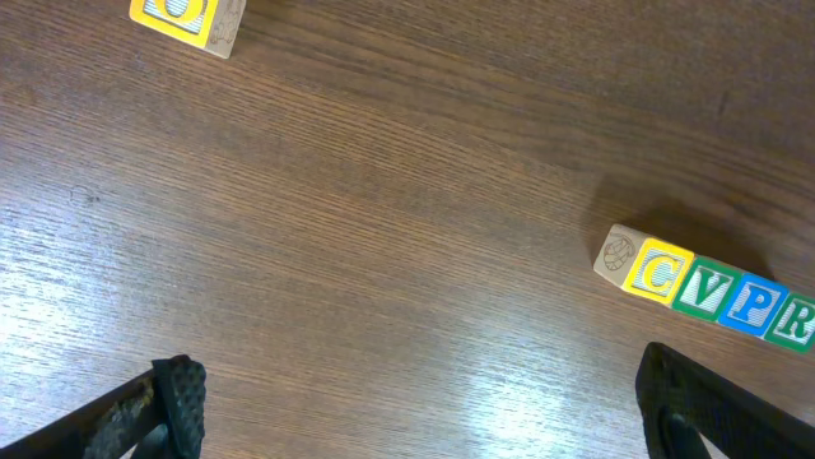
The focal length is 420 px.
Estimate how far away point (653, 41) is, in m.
0.217
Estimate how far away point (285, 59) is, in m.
0.203
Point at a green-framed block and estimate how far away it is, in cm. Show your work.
Pixel: (711, 279)
Opposite edges: (694, 315), (719, 262)
Size in the image = √((719 - 694)² + (315 - 262)²) = 59 px
True size ≈ 3.0 cm
Depth = focal length · true size / size in the image = 420 · 3.0 / 59 = 21.4 cm
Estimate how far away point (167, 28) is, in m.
0.171
